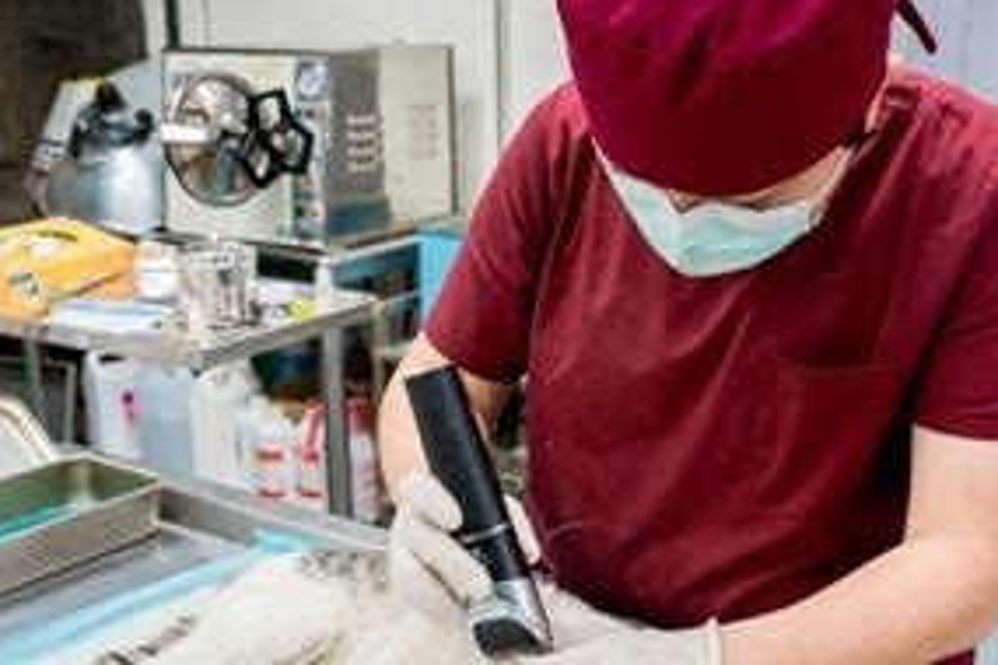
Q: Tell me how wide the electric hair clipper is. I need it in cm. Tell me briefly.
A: Probably around 3.9 cm.
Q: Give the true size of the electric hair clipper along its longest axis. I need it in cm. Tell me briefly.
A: close to 20.6 cm
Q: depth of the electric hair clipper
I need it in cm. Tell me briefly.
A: Roughly 119.1 cm from the viewpoint.
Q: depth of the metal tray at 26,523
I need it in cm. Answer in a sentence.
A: That's 155.0 cm.
